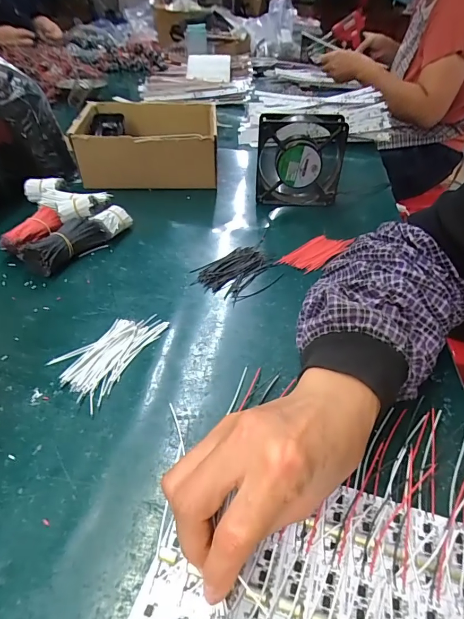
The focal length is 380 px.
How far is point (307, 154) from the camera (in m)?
0.534
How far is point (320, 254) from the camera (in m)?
0.479
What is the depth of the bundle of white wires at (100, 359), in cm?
35.3
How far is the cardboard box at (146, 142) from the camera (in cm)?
65.8
